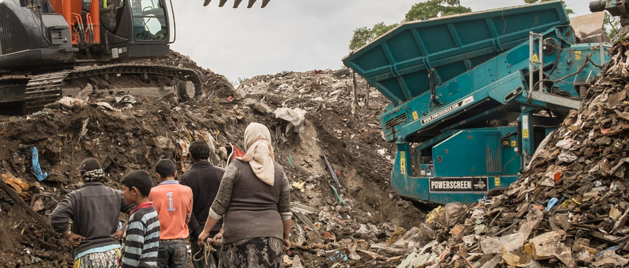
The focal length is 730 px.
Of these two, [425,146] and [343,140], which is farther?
[343,140]

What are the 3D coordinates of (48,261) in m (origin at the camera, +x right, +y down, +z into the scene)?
(-2.31, 1.10, 6.19)

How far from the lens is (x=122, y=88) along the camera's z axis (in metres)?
9.74

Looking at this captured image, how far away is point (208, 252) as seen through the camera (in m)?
4.91

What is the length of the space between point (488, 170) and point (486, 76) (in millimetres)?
1155

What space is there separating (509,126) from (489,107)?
0.37 m

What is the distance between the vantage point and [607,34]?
10111mm

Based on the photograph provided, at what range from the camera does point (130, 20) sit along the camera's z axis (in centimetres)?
992

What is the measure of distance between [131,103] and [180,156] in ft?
3.93

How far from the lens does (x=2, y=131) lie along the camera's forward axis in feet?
23.7

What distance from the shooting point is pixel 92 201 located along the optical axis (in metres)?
4.31

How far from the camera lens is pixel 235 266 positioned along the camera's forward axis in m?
4.28

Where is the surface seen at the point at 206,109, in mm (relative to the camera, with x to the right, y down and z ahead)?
(-1586, -355, 10593)

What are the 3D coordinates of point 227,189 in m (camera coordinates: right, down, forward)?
(-0.51, 0.32, 4.24)

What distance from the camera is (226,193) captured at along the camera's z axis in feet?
13.9

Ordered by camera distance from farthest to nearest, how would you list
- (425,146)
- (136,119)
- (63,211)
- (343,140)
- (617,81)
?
(343,140), (425,146), (136,119), (617,81), (63,211)

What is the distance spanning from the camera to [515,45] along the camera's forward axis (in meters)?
8.85

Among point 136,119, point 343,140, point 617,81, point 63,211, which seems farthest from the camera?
point 343,140

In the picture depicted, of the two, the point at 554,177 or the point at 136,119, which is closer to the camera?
the point at 554,177

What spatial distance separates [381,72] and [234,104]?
3.32m

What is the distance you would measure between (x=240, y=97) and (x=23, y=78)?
480cm

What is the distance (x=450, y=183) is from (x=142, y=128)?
395 cm

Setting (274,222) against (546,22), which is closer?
(274,222)
